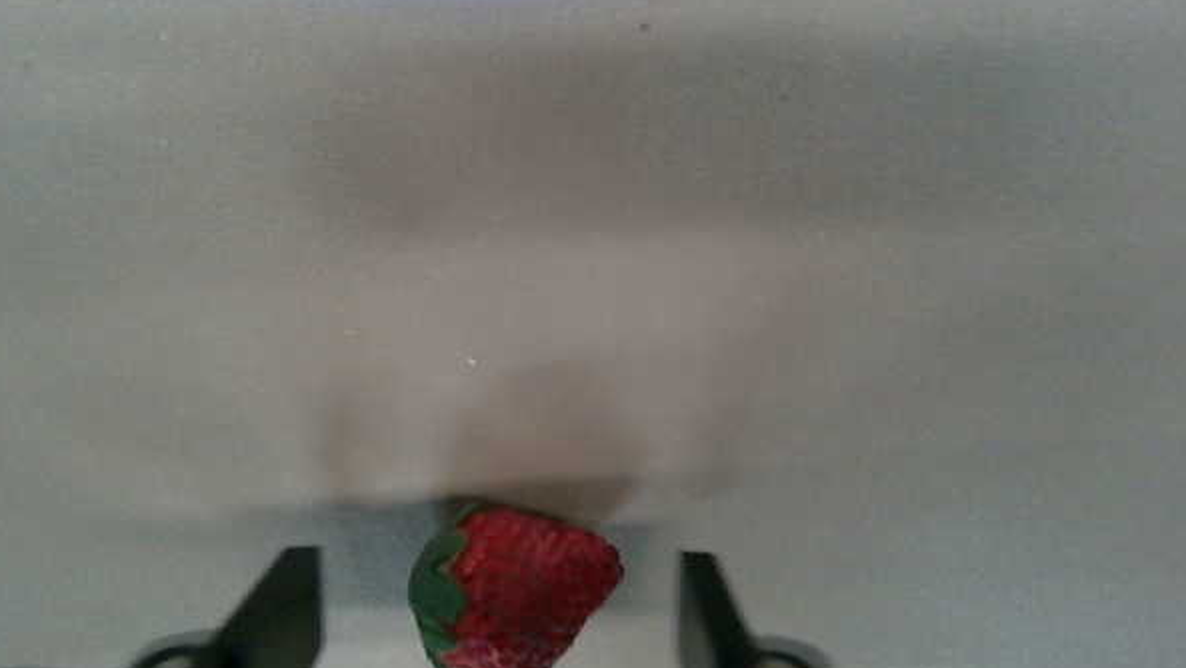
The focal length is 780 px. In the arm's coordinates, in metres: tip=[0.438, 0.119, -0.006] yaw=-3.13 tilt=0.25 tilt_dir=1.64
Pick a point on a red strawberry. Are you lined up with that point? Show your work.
Red strawberry: at (509, 585)
Where the gripper would land: (506, 580)
Offset right in the image ~ 0.002 m
Offset up in the image ~ 0.023 m
Image right, in the arm's axes = (cos(yaw), sin(yaw)) = (cos(-3.13), sin(-3.13)) = (-1.000, -0.012)
Image up, in the arm's axes = (-sin(yaw), cos(yaw)) = (0.012, -1.000)
Move = offset right * image right + offset up * image up = 0.002 * (-1.000, -0.012) + 0.023 * (0.012, -1.000) = (-0.002, -0.023) m
Target = tip + move = (0.438, 0.119) + (-0.002, -0.023) = (0.436, 0.096) m
Length of the move = sqrt((-0.002)**2 + (-0.023)**2) = 0.023 m
Lined up (within 0.02 m)? 0.023 >= 0.02, so no
